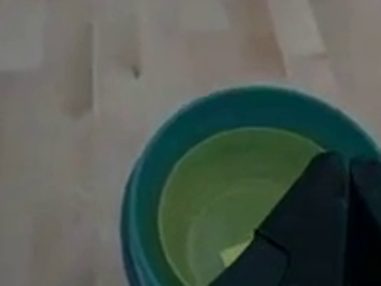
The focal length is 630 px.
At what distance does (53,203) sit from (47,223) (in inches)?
0.65

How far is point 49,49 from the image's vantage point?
586mm

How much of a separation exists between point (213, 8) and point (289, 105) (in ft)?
0.896

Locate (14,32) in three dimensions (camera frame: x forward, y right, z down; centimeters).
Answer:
(59.9, -16.0, -10.4)

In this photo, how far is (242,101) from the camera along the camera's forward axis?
0.379 meters

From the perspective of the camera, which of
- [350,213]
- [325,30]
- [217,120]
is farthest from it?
[325,30]

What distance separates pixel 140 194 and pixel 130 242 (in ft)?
0.091

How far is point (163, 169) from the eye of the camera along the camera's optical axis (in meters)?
0.357

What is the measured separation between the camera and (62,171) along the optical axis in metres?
0.509

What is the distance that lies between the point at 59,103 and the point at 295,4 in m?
0.257

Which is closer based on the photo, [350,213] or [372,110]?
[350,213]

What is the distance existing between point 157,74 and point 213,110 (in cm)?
20.6

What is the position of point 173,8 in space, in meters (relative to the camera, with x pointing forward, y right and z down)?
(0.624, -0.016, -0.134)

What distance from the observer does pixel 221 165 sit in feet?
1.233

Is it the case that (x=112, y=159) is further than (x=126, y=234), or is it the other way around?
(x=112, y=159)

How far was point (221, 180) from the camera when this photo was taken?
375 mm

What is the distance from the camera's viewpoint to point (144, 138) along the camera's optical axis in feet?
1.739

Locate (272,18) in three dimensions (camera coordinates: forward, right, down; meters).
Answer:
(0.622, 0.082, -0.125)

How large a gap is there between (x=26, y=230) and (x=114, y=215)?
63 millimetres

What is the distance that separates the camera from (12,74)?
56.7cm

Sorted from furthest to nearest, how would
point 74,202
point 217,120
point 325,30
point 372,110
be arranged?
1. point 325,30
2. point 372,110
3. point 74,202
4. point 217,120

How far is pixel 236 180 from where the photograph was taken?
0.377 metres
